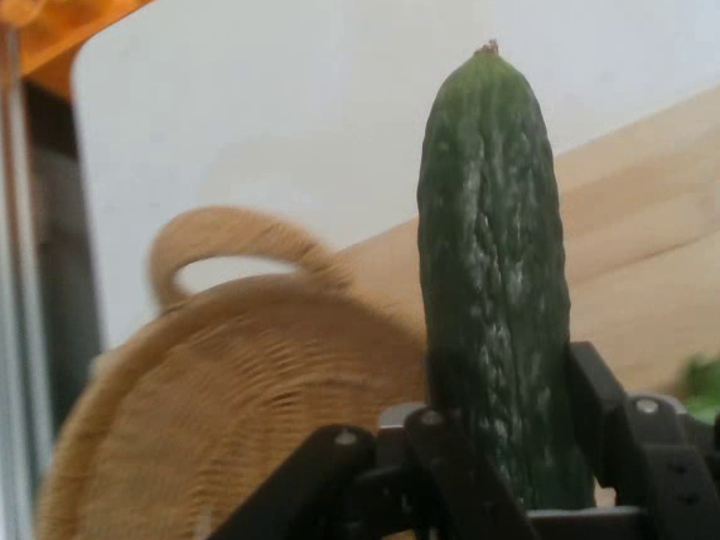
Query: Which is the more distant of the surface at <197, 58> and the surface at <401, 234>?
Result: surface at <197, 58>
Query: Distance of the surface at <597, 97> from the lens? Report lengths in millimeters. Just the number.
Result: 405
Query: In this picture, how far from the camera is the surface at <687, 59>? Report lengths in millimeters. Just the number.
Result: 388
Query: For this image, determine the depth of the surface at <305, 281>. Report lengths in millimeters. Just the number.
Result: 365
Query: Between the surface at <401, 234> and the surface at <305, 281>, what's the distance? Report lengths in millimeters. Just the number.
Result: 82
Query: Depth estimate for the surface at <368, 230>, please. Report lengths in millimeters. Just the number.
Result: 443
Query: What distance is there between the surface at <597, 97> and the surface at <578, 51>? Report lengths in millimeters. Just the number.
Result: 32
